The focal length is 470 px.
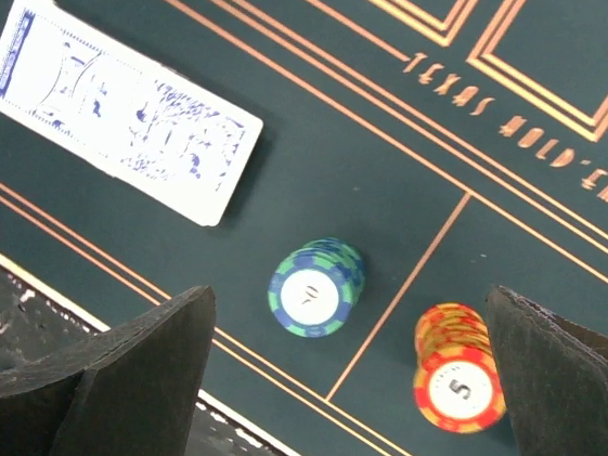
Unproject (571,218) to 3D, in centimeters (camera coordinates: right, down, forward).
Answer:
(14.3, -0.5, 23.7)

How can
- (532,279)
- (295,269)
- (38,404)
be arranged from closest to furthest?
1. (38,404)
2. (295,269)
3. (532,279)

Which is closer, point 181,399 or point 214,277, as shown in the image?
point 181,399

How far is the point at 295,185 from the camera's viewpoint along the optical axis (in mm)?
269

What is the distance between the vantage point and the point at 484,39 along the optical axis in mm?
236

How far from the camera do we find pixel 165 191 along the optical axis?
26.8 centimetres

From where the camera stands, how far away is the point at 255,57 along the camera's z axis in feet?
0.869

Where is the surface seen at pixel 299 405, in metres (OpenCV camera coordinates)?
(-0.002, 0.109, 0.287)

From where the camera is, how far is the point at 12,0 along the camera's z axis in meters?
0.293

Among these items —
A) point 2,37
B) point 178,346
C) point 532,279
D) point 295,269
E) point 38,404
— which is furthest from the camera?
point 2,37

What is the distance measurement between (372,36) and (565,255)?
157 millimetres

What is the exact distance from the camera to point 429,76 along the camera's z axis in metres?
0.245

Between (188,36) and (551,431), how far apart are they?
260 mm

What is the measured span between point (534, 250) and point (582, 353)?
176 mm

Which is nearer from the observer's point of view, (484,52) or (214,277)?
(484,52)

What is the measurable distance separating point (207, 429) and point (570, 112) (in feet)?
0.926

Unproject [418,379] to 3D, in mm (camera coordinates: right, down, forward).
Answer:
(50, 66, 200)

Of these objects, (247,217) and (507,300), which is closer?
(507,300)

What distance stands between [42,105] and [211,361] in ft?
0.573

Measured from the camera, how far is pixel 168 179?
0.266 metres

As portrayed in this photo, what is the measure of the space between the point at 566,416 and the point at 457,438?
0.672 ft

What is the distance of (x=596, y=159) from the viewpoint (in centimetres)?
23.1

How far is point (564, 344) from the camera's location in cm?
8.9
